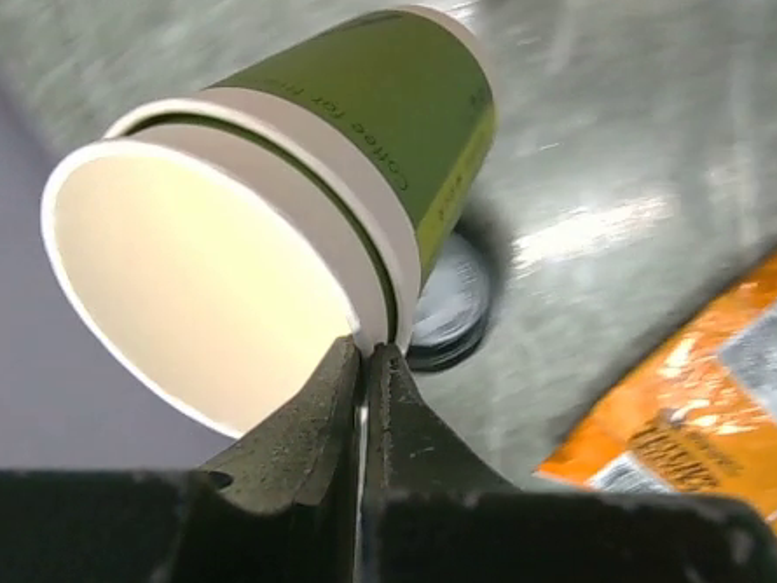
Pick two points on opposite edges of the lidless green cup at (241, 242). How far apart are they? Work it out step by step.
Actual size: about 12.8 cm
Edges: (87, 324), (493, 110)
Size in the image = sqrt((493 - 87)^2 + (324 - 110)^2) = 459 px
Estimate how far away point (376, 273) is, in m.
0.14
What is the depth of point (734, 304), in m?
0.32
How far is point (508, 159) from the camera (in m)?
0.35
